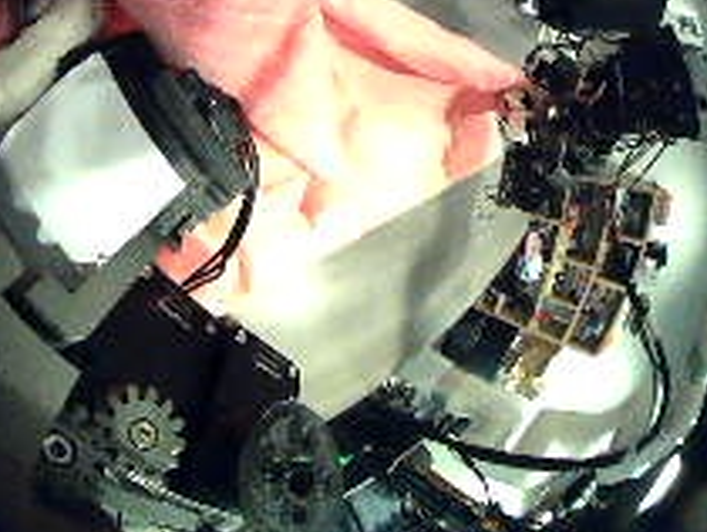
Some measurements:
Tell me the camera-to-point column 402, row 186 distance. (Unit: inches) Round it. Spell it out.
ten inches

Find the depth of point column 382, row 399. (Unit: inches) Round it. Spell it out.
twenty-five inches

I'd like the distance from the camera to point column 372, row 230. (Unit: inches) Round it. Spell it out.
ten inches

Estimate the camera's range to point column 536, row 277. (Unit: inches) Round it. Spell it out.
sixty-five inches

